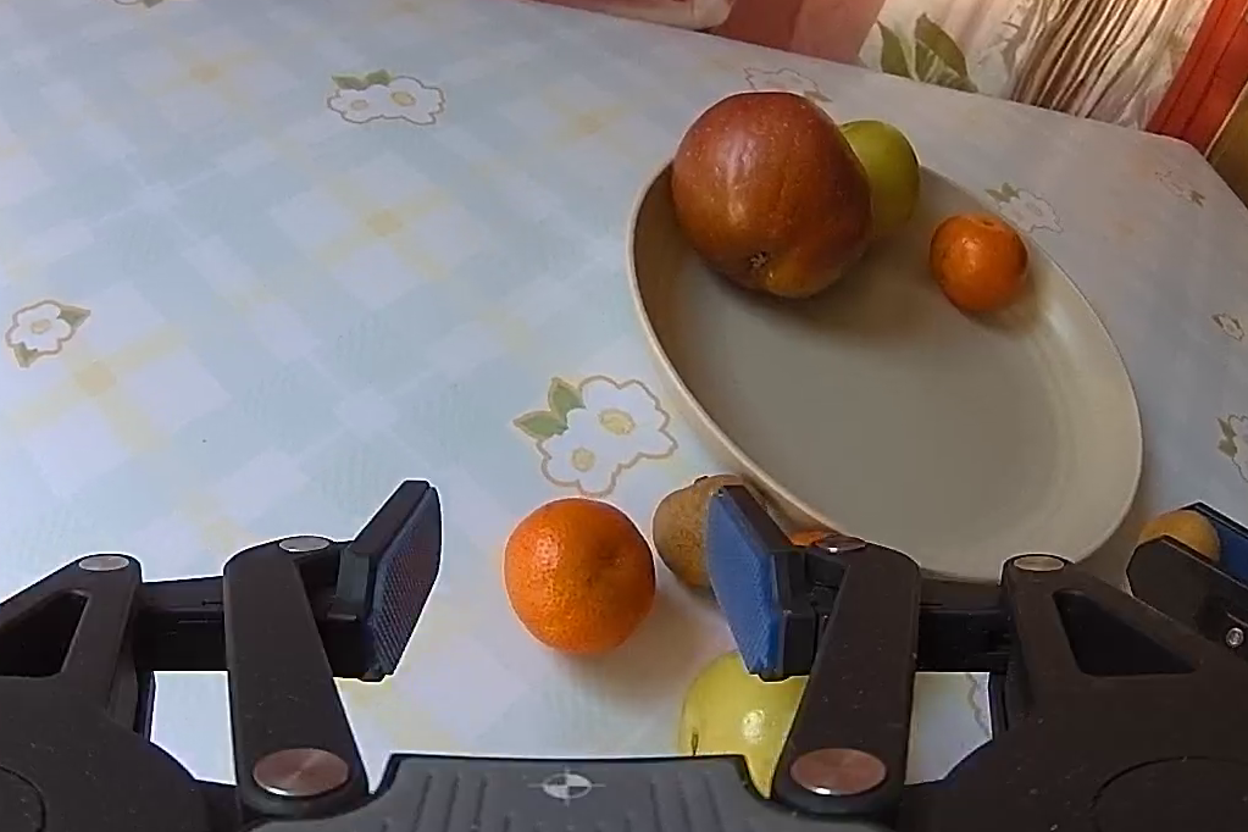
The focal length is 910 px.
### Suppose the plate @ 894,417 gets bumped rightward in the photo. Does that move it toward the centre?
A: yes
B: no
B

### To look directly at the plate @ 894,417, should a person facing the camera head-on turn left or right?
A: left
B: right
A

